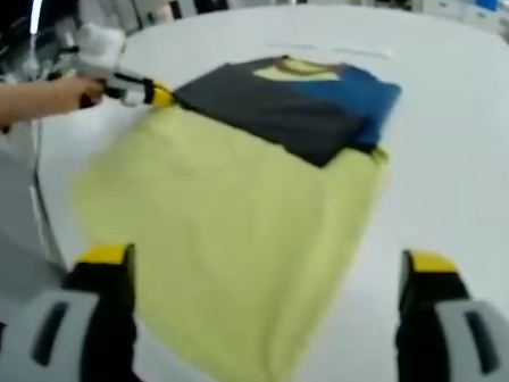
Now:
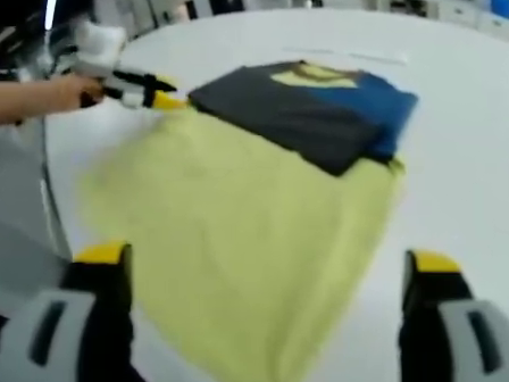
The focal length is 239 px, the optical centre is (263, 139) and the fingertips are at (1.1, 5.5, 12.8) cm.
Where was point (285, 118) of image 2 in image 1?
[267, 114]
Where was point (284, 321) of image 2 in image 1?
[272, 316]
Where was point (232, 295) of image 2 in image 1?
[221, 292]
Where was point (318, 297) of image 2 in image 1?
[303, 290]
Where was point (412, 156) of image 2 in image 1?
[396, 146]
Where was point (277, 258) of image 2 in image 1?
[263, 252]
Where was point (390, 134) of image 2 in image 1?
[373, 124]
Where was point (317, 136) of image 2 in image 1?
[299, 130]
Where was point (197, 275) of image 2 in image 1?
[187, 274]
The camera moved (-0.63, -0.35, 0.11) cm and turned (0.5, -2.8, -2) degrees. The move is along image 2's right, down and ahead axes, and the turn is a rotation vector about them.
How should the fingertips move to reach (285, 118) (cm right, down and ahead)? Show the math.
Same point in image 1: (267, 114)
Lens distortion: small
Without the rotation = (267, 114) rotated by (-0.5, 2.8, 2) degrees = (280, 116)
Shift in x = 280 − 285 = -5 px, too small to triangulate
Depth ≈ 30.4 cm
Right of the camera = (x − centre x) × depth / focal length = (285 − 263) × 30.4 / 239 = 2.8 cm
Down from the camera = (y − centre y) × depth / focal length = (118 − 139) × 30.4 / 239 = -2.7 cm
From the fingertips = (right, down, depth) − fingertips = (2.8, -2.7, 30.4) − (1.1, 5.5, 12.8) = (1.7, -8.2, 17.6) cm
Between the fingers? no
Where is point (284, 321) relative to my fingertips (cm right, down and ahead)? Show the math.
Same point in image 1: (272, 316)
Lens distortion: too large to triangulate
Depth ≈ 12.4 cm
Right of the camera ≈ 1.4 cm
Down from the camera ≈ 12.1 cm
From the fingertips = (right, down, depth) − fingertips = (1.4, 12.1, 12.4) − (1.1, 5.5, 12.8) = (0.3, 6.6, -0.4) cm
Between the fingers? no
